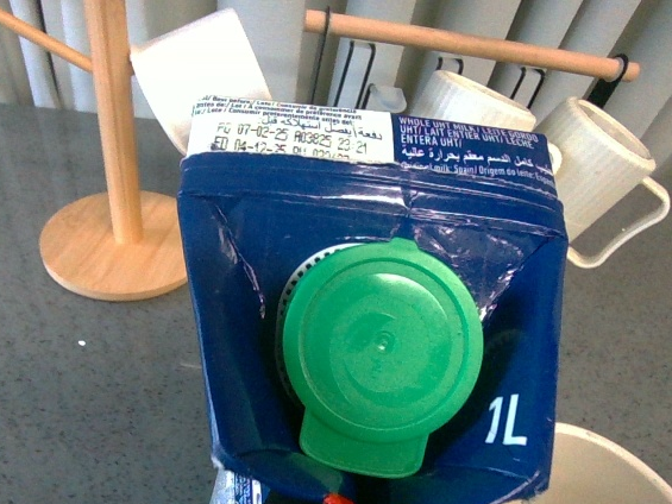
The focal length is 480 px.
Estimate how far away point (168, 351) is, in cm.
31.0
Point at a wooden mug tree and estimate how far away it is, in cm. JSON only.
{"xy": [110, 246], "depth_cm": 35.9}
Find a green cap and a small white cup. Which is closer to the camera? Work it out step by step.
Green cap: at (382, 327), depth ≈ 7.2 cm
Small white cup: at (205, 58), depth ≈ 26.9 cm
Comparison: 7.2 < 26.9
Closer: green cap
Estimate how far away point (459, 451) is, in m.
0.075
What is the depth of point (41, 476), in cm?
23.8
